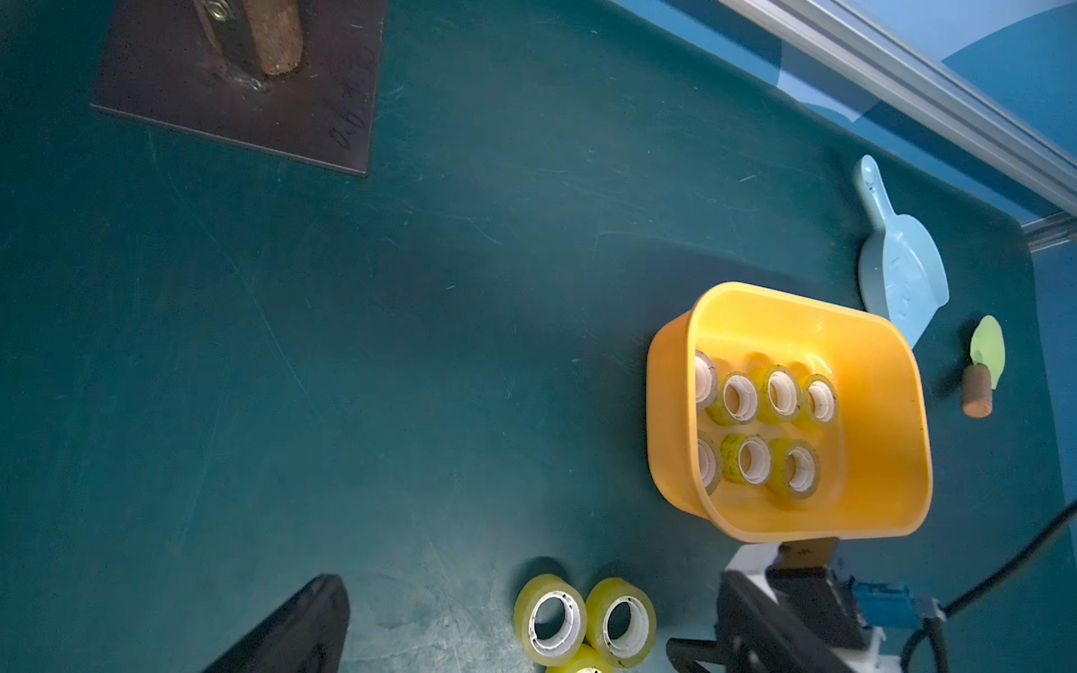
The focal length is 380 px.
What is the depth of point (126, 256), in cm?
20.5
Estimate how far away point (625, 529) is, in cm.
27.8
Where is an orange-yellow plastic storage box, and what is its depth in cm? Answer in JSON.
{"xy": [753, 326], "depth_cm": 33.0}
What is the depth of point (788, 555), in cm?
17.0
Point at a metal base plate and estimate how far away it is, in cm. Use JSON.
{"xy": [304, 115], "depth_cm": 24.5}
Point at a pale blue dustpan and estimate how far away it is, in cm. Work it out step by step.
Position in the image: (903, 274)
Edges: (858, 162), (921, 334)
Size in pixels = √((921 - 858)² + (334 - 162)²) = 183 px
True size ≈ 19.5 cm
Distance from the camera = focal length × true size / size in pixels = 380 × 19.5 / 183 = 40.5 cm
